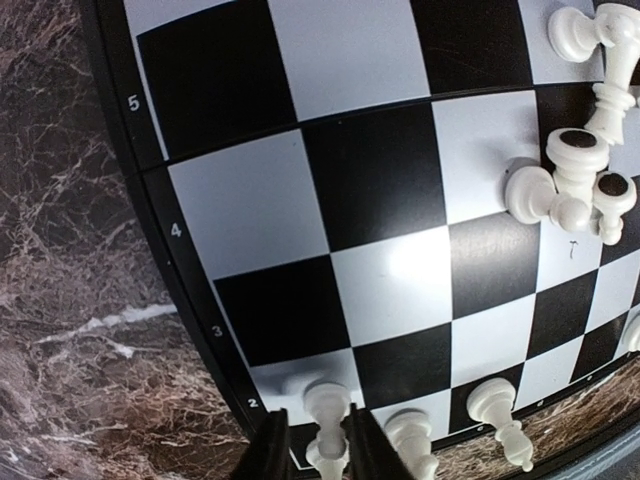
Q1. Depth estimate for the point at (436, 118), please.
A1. 7.4 cm

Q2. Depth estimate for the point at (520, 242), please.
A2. 8.8 cm

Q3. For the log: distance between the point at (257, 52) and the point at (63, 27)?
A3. 6.8 cm

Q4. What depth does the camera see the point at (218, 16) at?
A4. 6.3 cm

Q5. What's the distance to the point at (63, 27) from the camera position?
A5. 7.1 cm

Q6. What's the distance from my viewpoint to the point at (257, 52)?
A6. 6.7 cm

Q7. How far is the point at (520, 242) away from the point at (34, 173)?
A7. 15.6 cm

